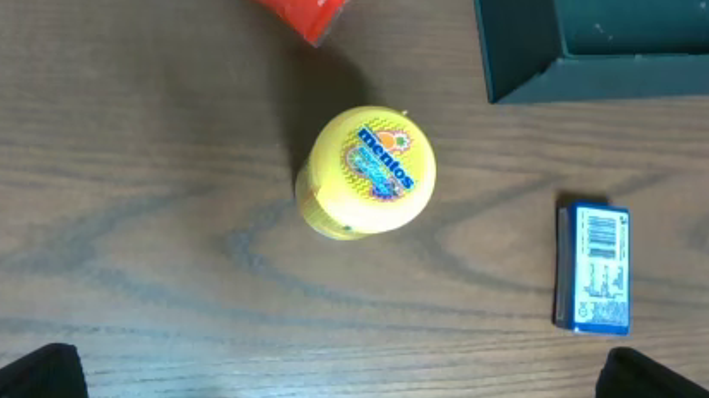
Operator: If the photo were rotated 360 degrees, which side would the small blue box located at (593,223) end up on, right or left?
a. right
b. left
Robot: a
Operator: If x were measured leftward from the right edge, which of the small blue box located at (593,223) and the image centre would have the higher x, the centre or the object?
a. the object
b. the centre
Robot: b
